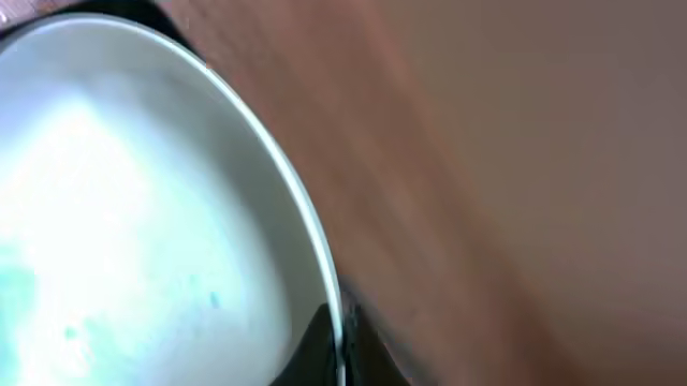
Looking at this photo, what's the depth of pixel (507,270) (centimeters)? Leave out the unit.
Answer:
61.7
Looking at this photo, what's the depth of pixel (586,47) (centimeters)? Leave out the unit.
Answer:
37.4
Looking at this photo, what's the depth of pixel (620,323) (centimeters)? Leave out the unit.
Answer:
59.0
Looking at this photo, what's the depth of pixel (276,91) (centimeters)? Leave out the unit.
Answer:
35.8
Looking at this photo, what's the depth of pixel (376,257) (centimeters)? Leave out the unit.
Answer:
41.3
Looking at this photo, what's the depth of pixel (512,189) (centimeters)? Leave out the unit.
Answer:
54.1
